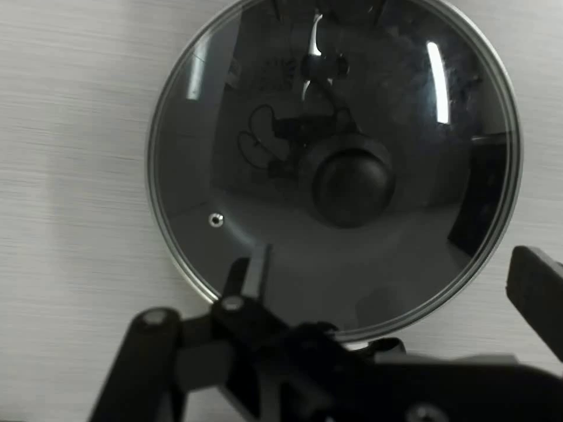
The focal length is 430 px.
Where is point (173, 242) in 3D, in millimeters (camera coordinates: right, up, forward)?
(-74, -22, 300)

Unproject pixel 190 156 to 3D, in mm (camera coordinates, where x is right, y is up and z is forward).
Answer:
(-61, 37, 295)

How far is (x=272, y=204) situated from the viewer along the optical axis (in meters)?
0.310

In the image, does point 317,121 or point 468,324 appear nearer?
point 317,121

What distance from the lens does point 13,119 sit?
1.273 feet

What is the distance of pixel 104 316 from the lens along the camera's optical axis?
441mm

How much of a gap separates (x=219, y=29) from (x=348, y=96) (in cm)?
9.2

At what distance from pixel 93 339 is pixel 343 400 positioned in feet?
1.417

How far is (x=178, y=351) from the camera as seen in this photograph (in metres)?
0.102

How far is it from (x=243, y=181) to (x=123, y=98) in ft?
0.512

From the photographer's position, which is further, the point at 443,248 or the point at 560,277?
the point at 443,248

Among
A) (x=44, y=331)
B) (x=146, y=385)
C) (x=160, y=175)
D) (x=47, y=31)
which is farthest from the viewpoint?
(x=44, y=331)

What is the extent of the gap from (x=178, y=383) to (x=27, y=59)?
0.369m

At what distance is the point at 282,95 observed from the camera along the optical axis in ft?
0.948

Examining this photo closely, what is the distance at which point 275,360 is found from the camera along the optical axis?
91 mm

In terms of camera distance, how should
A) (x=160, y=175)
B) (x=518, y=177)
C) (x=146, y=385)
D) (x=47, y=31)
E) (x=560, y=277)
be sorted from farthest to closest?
1. (x=47, y=31)
2. (x=160, y=175)
3. (x=518, y=177)
4. (x=560, y=277)
5. (x=146, y=385)

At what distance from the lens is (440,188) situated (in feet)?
0.967

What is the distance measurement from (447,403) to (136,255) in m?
0.382

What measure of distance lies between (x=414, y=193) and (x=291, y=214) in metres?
0.089

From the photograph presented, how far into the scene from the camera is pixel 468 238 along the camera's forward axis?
0.282 metres

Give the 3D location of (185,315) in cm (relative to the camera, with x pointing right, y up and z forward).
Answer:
(-9.7, -10.6, 44.2)

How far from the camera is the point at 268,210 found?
0.311 meters

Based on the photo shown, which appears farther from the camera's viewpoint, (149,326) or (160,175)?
(160,175)
